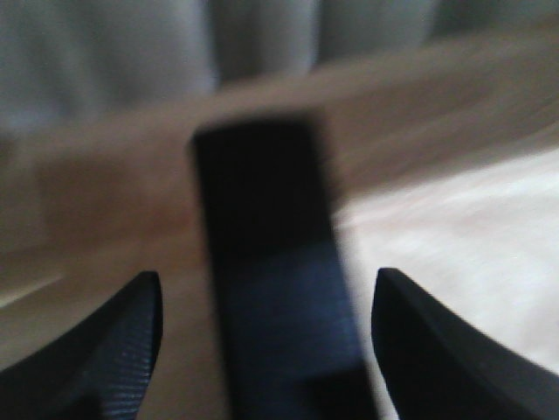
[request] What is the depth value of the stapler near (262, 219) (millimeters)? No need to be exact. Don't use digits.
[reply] one hundred thirteen millimetres
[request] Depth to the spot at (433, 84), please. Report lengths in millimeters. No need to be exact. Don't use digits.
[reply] two hundred forty millimetres
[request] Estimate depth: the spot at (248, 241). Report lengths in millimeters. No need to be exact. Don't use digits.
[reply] one hundred eight millimetres
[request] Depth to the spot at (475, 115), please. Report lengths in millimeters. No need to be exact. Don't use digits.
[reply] two hundred twenty-seven millimetres
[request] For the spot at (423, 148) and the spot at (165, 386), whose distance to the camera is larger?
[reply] the spot at (423, 148)
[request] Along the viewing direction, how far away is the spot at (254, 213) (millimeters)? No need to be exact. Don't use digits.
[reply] one hundred fourteen millimetres
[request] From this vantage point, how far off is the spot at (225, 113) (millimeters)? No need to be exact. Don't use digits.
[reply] two hundred thirty-five millimetres
